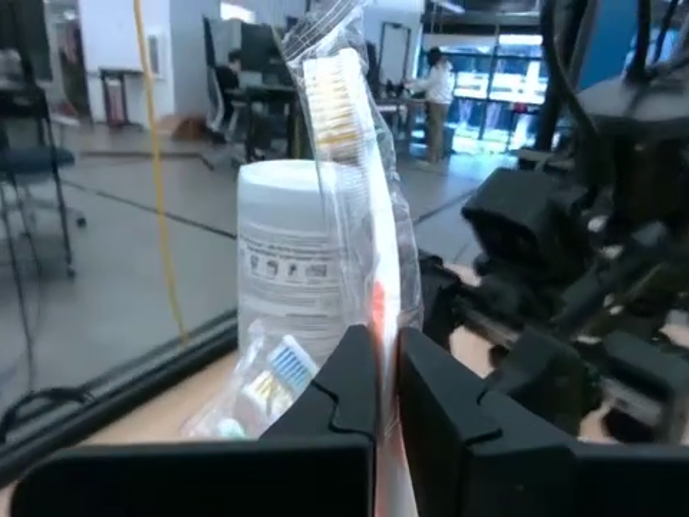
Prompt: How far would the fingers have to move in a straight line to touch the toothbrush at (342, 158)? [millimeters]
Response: 53

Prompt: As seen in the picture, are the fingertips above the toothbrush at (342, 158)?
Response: no

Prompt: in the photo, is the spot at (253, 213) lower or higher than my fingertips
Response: higher

